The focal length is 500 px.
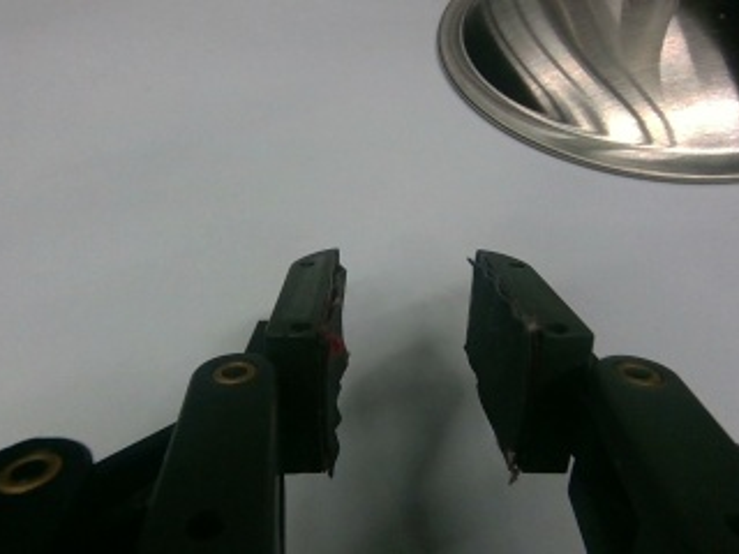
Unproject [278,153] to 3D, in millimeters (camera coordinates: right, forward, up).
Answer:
(-30, 163, 40)

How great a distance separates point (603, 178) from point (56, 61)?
0.721ft

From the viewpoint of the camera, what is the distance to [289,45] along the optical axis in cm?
19.9

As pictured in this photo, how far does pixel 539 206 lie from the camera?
0.141 meters

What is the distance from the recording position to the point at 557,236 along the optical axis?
5.29 inches

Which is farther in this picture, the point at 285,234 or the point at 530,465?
the point at 285,234

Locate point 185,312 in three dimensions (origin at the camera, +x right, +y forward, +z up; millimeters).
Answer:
(-48, 131, -9)

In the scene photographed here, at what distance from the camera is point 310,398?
7.1 cm

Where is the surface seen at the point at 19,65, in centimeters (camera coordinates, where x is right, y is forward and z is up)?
(-14.9, 20.9, 9.0)

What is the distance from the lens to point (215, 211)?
0.494 ft

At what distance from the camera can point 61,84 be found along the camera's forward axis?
0.652ft

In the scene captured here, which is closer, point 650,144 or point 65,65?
point 650,144

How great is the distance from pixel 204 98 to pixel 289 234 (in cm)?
7.8

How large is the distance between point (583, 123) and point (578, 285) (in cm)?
5.8

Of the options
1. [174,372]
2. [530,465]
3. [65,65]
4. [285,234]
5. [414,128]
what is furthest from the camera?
[65,65]

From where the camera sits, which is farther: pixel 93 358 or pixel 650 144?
pixel 650 144

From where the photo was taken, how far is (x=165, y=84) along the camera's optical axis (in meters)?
0.191

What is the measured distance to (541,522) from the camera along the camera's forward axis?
0.096 metres

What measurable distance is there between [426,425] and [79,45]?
21.9 centimetres

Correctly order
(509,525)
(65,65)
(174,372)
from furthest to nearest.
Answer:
(65,65) → (174,372) → (509,525)

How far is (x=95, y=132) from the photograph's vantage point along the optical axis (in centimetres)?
17.9

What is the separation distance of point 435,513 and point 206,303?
0.251 feet

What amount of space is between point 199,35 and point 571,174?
0.162 m
